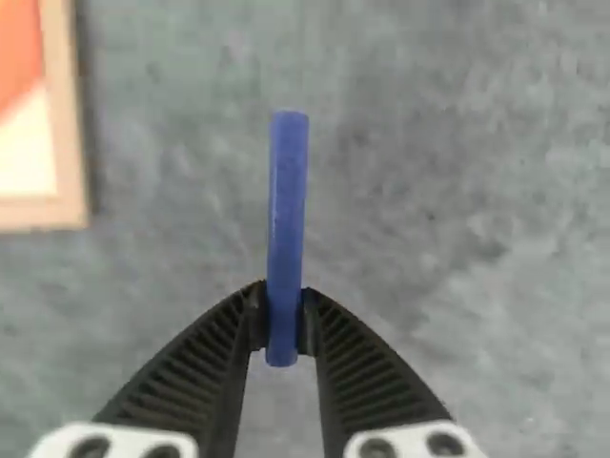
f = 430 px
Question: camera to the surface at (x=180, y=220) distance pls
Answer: Roughly 17.9 cm from the viewpoint.

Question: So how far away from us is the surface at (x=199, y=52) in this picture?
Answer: It's 17.2 cm away.

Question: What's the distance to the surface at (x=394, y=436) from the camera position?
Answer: The surface at (x=394, y=436) sits about 7.4 cm away.

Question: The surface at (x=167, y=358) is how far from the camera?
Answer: The surface at (x=167, y=358) sits about 9.2 cm away.

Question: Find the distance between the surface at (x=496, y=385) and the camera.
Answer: 22.6 cm from the camera.

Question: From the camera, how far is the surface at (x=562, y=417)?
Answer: About 24.0 cm from the camera.

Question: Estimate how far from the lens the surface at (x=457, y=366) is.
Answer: I'd estimate 21.9 cm.

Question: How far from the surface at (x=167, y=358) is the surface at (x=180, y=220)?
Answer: Somewhere around 9.5 cm.

